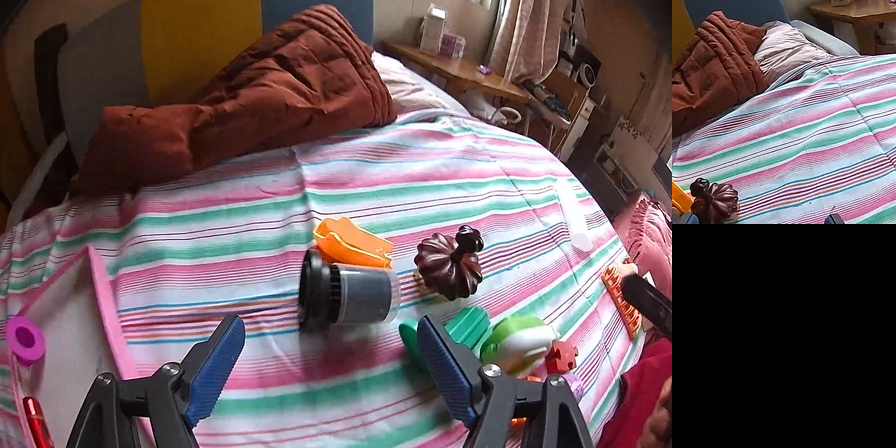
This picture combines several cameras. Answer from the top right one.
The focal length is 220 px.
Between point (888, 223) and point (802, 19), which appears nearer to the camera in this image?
point (888, 223)

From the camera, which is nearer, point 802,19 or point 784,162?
point 784,162

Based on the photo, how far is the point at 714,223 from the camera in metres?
0.215

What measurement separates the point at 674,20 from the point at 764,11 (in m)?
0.375

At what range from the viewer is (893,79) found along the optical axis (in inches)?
15.69

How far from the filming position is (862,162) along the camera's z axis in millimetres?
265

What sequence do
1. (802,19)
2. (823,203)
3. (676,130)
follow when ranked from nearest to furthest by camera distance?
(823,203) < (676,130) < (802,19)

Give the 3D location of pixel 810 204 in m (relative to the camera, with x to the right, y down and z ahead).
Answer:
(0.032, 0.103, 0.238)

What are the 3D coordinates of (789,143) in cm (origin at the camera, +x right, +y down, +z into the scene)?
(0.8, 4.6, 33.0)

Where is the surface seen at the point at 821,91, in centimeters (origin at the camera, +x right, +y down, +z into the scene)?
(7.0, -3.9, 40.9)

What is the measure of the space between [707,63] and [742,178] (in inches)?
12.27

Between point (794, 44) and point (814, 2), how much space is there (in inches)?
28.82

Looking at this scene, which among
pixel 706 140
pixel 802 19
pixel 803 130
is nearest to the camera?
pixel 803 130

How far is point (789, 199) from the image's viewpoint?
0.818 feet

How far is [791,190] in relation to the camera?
257 mm

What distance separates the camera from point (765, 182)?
28.1 centimetres

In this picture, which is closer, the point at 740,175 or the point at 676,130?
the point at 740,175

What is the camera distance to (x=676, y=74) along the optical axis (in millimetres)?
531

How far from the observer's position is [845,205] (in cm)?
22.5

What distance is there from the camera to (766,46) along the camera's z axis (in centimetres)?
62.0

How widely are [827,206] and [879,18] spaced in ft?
2.458

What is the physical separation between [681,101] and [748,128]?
0.564 ft

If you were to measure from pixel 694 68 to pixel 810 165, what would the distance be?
374mm
